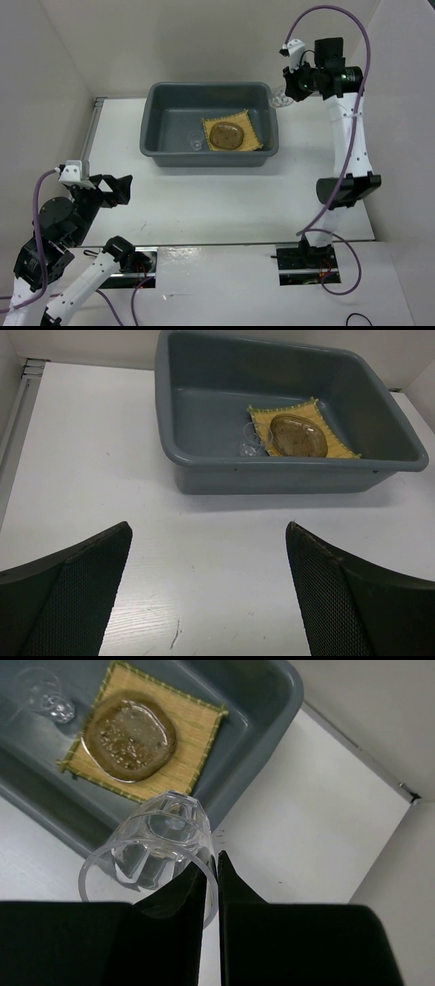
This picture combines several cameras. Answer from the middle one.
Along the approach axis only, how far from the fingertips to the bin @ (286, 477), in m? -> 0.254
Side of the bin @ (286, 477) with respect to the end effector: left or right? -> right
